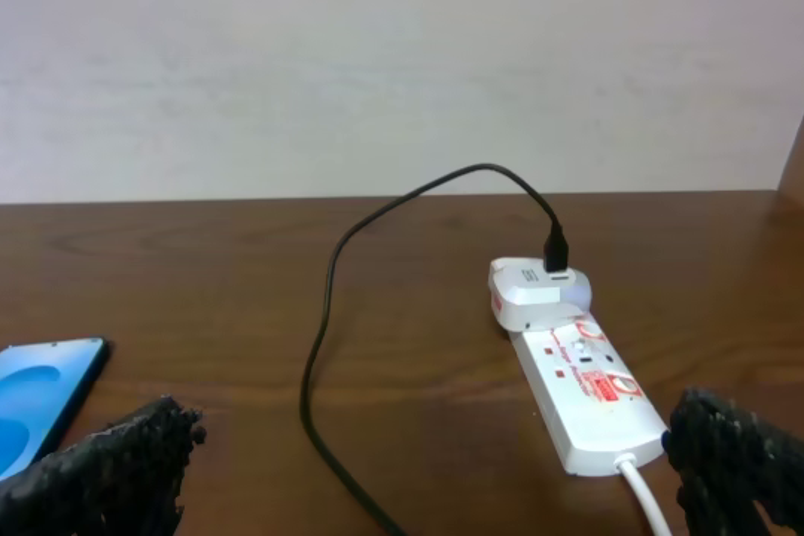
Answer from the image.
Operator: How far in front of the end effector tip, along its axis, is the strip at (587, 390) (centimetres)?
Robot: 17.2
Operator: If the gripper moves 7 centimetres in the direction it points, is it still short of the phone at (21, 410), or not? Write 1 for yes and 0 for no.
Robot: 1
Operator: Relative to my gripper, is the strip at (587, 390) on the left or the right?
Robot: right
